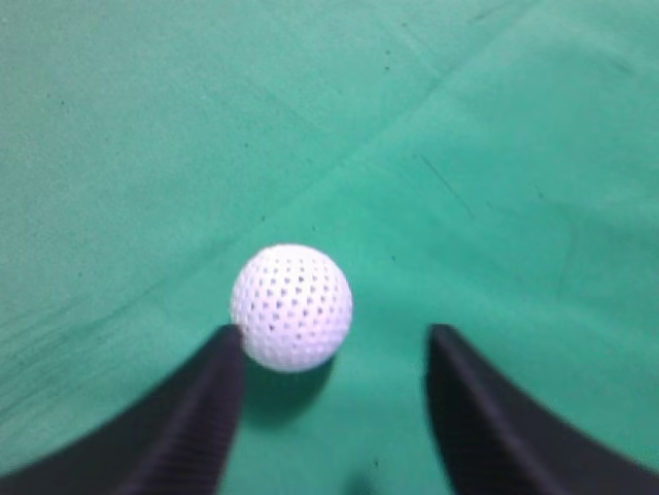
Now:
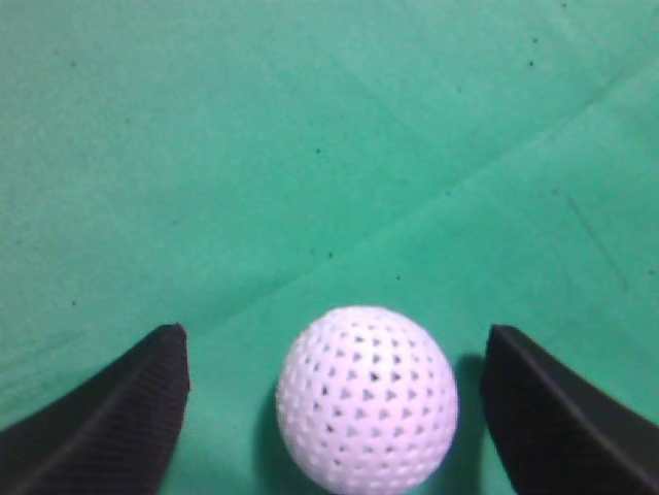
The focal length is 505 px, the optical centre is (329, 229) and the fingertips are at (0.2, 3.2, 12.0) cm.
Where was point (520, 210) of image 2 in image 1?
[392, 171]
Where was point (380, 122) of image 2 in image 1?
[287, 120]
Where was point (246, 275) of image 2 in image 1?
[204, 240]
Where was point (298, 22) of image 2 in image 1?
[220, 56]
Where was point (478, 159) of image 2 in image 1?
[359, 139]
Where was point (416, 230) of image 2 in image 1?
[322, 193]
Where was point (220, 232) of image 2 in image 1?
[182, 211]
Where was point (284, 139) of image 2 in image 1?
[221, 140]
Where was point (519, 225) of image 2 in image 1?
[393, 182]
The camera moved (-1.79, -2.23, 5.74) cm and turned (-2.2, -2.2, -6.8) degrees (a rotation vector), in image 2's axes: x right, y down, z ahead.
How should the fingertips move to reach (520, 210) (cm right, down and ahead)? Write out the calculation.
In image 1: (392, 171)
Lens distortion: small
With the camera's turn undone = (392, 171) rotated by (2.2, 2.2, 6.8) degrees = (420, 160)
Shift in x = 420 - 520 = -100 px
Pixels from centre = 420 - 329 = 91 px
Depth = (focal length * move right - pixels from centre * move ahead) / shift = (505 * (-1.79) - 91 * 5.74) / (-100) = (-903.95 - 522.34) / (-100) = -1426.29 / (-100) = 14.3 cm
Right of the camera = (x - centre x) * depth / focal length = (520 - 329) * 14.3 / 505 = 5.4 cm
Down from the camera = (y - centre y) * depth / focal length = (210 - 229) * 14.3 / 505 = -0.5 cm
Offset = (right, down, depth) - fingertips = (5.4, -0.5, 14.3) - (0.2, 3.2, 12.0) = (5.2, -3.7, 2.3) cm
Between the fingers? no
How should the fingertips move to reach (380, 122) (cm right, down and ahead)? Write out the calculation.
In image 1: (287, 120)
Lens distortion: small
With the camera's turn undone = (287, 120) rotated by (2.2, 2.2, 6.8) degrees = (321, 97)
Shift in x = 321 - 380 = -59 px
Pixels from centre = 321 - 329 = -8 px
Depth = (focal length * move right - pixels from centre * move ahead) / shift = (505 * (-1.79) - (-8) * 5.74) / (-59) = (-903.95 - (-45.92)) / (-59) = -858.03 / (-59) = 14.5 cm
Right of the camera = (x - centre x) * depth / focal length = (380 - 329) * 14.5 / 505 = 1.5 cm
Down from the camera = (y - centre y) * depth / focal length = (122 - 229) * 14.5 / 505 = -3.1 cm
Offset = (right, down, depth) - fingertips = (1.5, -3.1, 14.5) - (0.2, 3.2, 12.0) = (1.3, -6.3, 2.5) cm
Between the fingers? no
